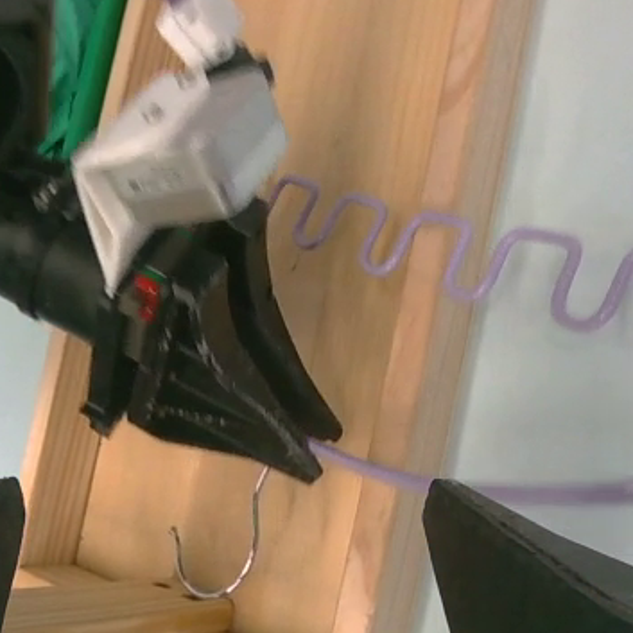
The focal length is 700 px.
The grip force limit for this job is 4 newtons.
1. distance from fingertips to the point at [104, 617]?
186 millimetres
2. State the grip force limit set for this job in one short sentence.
The grip force limit is 4 newtons.
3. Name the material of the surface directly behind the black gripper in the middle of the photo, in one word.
Wood
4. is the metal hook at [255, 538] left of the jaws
no
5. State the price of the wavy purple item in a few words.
Can't tell from the photo.
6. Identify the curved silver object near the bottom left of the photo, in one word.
Hook
